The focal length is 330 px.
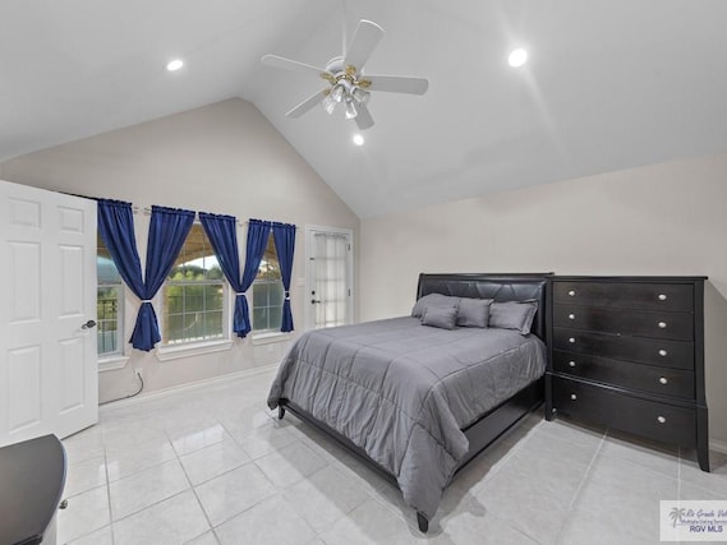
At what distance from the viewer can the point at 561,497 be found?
2107 mm

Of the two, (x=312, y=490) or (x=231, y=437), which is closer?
(x=312, y=490)

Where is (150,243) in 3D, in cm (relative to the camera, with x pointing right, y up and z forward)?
(-229, 31, 337)

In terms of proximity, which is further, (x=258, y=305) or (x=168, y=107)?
(x=258, y=305)

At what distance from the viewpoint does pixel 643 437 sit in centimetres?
281

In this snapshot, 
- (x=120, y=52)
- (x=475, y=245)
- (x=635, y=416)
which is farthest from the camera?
(x=475, y=245)

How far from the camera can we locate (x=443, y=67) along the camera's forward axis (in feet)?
9.71

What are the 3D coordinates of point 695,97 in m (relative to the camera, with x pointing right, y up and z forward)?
(2.42, 1.28, 2.54)

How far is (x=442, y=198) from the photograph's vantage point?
4.51 m

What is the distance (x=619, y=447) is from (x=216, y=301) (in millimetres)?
4228

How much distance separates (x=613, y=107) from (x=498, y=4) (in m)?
1.28

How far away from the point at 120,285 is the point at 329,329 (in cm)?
226

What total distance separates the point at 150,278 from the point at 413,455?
3.11m

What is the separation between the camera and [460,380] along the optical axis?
7.07 ft

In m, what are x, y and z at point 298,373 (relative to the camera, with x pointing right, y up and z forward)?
(-0.57, -0.87, 2.79)

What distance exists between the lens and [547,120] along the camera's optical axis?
10.1 ft

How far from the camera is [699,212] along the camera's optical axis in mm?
2848

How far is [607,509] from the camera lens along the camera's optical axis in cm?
201

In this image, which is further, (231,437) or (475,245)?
(475,245)

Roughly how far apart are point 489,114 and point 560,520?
320 centimetres

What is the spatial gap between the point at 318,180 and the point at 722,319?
15.1 feet

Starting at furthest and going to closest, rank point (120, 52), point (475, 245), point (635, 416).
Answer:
point (475, 245), point (635, 416), point (120, 52)

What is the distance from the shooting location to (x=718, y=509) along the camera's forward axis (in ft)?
6.73
